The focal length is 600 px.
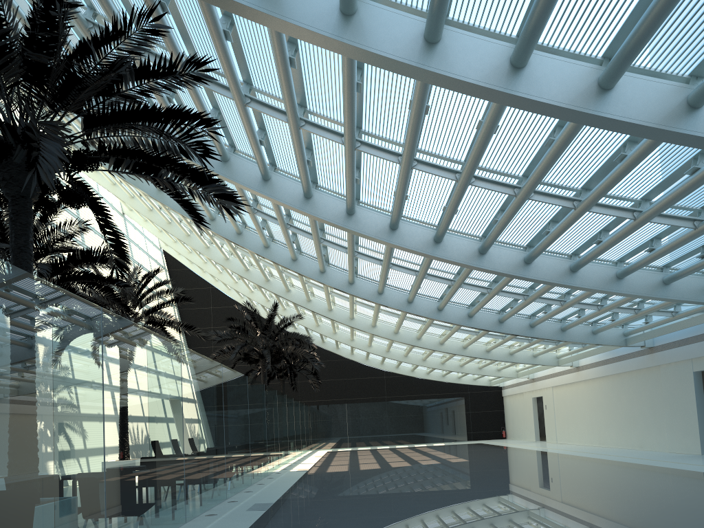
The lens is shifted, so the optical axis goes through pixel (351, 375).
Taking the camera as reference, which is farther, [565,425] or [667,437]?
[565,425]

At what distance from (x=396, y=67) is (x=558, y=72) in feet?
5.66

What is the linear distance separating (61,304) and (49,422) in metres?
1.07

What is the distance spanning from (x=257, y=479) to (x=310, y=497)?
13.3ft

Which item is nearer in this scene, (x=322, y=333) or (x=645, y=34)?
(x=645, y=34)

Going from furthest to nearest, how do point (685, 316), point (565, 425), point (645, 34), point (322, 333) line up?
point (322, 333) > point (565, 425) > point (685, 316) > point (645, 34)

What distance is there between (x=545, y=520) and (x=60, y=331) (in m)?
5.98

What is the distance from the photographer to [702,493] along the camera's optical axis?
9.30m

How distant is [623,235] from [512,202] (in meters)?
2.01

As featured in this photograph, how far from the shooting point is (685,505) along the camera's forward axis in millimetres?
8206

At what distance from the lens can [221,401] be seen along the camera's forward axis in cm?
1158

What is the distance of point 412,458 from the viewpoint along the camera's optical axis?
22390mm

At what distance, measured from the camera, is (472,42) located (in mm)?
6402

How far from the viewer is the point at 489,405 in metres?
37.0

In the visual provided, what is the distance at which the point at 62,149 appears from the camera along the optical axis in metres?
5.60

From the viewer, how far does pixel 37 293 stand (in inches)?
193

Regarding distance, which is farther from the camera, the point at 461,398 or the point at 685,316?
the point at 461,398

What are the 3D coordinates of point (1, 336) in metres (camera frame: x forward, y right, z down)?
(4.37, -2.55, -0.28)

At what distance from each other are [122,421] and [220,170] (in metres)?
7.68

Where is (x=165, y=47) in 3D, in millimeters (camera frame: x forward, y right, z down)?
(9696, -3019, -5313)

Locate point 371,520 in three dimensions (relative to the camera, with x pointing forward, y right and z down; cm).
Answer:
(844, 28, 204)

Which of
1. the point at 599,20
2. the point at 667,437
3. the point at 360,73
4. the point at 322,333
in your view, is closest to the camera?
the point at 599,20

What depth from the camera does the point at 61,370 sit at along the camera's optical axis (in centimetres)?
525
